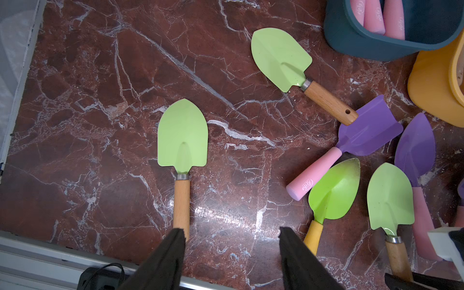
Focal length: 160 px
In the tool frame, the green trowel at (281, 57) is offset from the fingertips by 7.9cm to the right, 8.6cm up and 22.3cm forward.
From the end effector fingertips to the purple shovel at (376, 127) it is 29.8cm.
